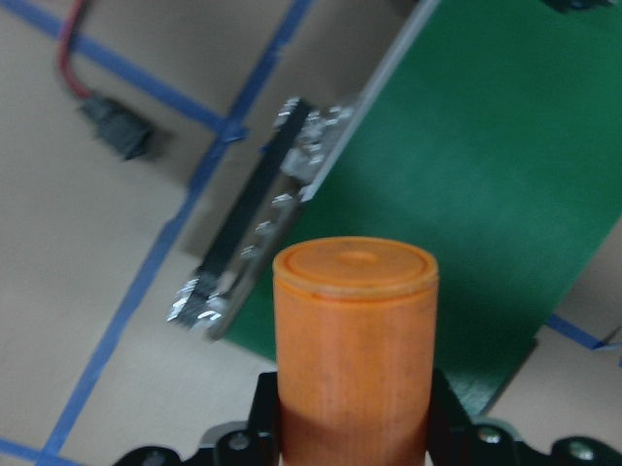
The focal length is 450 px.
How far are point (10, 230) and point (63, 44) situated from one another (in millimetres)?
108

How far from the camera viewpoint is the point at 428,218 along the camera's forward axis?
0.685ft

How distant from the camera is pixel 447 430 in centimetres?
12.1

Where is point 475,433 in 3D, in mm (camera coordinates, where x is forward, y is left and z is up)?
(112, -40, -50)

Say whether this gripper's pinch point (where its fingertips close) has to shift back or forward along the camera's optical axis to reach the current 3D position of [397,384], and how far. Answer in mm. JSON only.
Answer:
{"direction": "back", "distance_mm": 37}

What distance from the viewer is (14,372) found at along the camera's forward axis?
276mm

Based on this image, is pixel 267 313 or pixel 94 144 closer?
pixel 267 313

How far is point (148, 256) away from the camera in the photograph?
0.271 m

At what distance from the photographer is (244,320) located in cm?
21.1

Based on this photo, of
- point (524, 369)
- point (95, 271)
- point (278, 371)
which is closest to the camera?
point (278, 371)

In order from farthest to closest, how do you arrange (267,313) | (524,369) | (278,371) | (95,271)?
(524,369) > (95,271) > (267,313) > (278,371)

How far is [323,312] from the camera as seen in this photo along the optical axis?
0.119 metres

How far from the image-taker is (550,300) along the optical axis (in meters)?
0.229

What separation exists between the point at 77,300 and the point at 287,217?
153 millimetres

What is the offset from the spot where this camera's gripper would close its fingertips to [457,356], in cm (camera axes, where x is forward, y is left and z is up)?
(6.8, -6.0, -0.5)

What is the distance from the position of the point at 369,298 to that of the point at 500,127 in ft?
0.422

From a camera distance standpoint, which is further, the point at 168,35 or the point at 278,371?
the point at 168,35

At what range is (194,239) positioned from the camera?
0.273 m

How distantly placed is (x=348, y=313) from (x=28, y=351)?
0.813ft

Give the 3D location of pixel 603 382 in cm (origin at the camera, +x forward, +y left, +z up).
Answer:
(35.0, -22.5, -11.8)

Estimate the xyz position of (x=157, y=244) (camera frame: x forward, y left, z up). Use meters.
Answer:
(0.270, 0.095, -0.007)

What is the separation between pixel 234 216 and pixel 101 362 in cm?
13.6

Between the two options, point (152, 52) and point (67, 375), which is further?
point (67, 375)

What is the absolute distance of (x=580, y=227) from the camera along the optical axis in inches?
8.72

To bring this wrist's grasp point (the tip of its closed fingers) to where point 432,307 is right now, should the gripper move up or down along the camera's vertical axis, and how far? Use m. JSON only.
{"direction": "up", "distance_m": 0.037}

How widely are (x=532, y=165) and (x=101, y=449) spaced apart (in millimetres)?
313

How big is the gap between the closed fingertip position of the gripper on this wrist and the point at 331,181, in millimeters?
90
